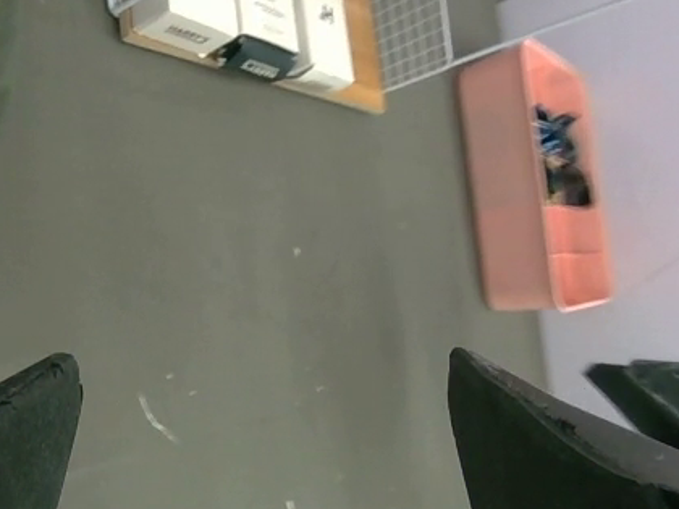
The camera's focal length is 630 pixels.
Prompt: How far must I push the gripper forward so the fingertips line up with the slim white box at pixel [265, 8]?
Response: About 32.1 centimetres.

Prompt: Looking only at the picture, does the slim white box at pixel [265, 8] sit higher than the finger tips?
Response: Yes.

